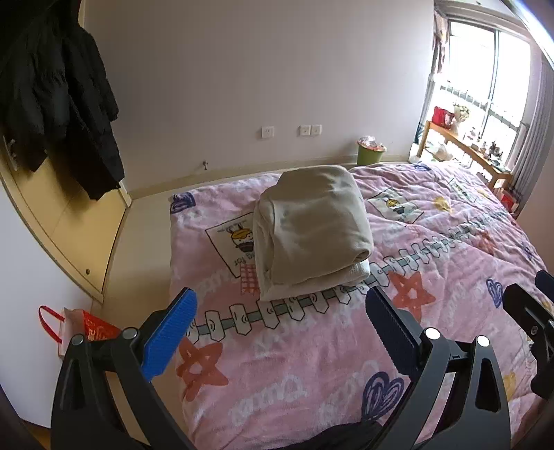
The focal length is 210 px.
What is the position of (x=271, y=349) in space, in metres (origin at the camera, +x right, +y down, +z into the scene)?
(-0.016, 0.255, 0.404)

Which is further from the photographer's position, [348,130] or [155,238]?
[348,130]

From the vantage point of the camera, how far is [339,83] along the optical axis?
4.269 feet

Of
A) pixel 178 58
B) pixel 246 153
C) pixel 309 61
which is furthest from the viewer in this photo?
pixel 246 153

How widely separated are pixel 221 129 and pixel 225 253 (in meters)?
1.155

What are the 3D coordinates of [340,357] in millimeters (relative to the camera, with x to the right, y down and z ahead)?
(132, 275, 385)

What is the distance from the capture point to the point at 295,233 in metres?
0.474

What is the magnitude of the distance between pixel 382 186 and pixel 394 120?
137.8 cm

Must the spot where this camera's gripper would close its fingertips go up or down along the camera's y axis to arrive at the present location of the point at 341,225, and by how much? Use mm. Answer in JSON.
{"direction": "up", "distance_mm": 43}

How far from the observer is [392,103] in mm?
1483

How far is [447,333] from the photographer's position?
389 mm

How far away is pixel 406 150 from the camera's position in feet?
6.289

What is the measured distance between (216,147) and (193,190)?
0.875 metres

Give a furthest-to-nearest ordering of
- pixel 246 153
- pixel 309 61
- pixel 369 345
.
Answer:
pixel 246 153
pixel 309 61
pixel 369 345

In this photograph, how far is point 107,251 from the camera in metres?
1.073

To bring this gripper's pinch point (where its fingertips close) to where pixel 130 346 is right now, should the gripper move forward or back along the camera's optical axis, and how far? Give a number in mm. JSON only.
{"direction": "back", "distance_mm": 64}

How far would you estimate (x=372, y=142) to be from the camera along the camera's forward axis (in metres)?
1.566

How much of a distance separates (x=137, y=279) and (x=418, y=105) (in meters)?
2.728

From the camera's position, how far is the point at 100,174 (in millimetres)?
764

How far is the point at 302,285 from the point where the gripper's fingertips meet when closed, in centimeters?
34.3

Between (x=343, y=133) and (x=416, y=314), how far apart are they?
1.585 m

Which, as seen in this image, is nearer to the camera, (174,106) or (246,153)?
(174,106)

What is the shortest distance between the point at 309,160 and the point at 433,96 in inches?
86.85

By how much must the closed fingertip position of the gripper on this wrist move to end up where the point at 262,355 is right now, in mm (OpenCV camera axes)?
(-34, 231, 263)

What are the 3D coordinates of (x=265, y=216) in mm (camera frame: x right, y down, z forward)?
(-32, -31, 522)

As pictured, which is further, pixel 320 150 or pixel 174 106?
pixel 320 150

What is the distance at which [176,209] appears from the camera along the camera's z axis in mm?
692
